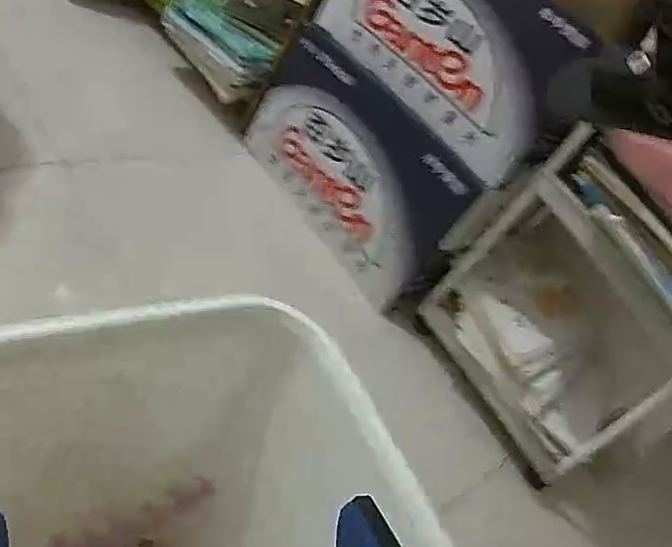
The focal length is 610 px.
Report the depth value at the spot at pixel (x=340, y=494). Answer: ~12.6 in
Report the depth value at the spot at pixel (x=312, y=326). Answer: ~13.0 in
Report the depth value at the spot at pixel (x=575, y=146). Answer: ~26.8 in
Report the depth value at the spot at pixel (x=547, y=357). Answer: ~31.0 in
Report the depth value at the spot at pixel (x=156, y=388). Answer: ~12.1 in
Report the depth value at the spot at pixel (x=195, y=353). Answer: ~12.2 in
